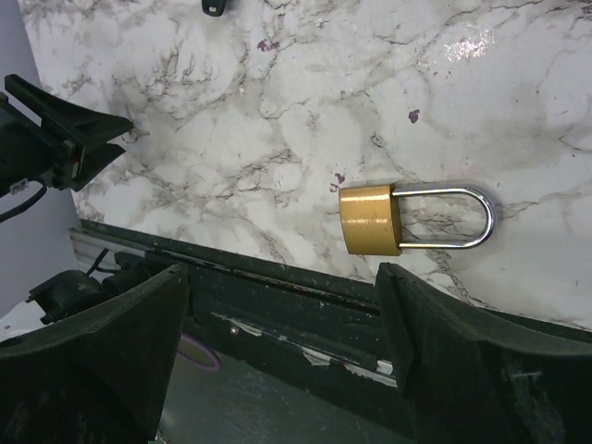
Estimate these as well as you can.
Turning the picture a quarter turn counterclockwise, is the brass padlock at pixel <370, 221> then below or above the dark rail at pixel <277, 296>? Above
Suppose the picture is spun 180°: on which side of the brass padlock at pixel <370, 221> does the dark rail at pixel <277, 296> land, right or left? Right
